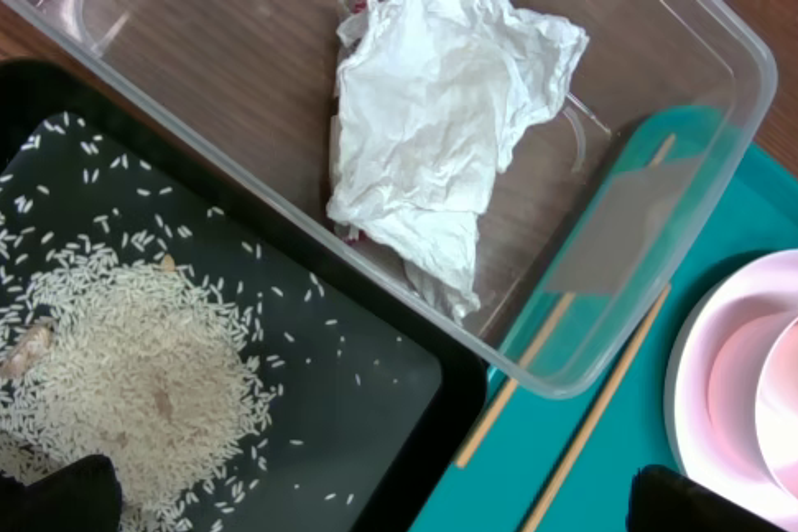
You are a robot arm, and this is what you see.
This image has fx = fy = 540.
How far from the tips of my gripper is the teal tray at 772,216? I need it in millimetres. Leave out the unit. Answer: 372
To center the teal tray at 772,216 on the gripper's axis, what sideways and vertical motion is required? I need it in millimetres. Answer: 259 to the right / 32 down
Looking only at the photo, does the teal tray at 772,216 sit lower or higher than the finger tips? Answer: higher
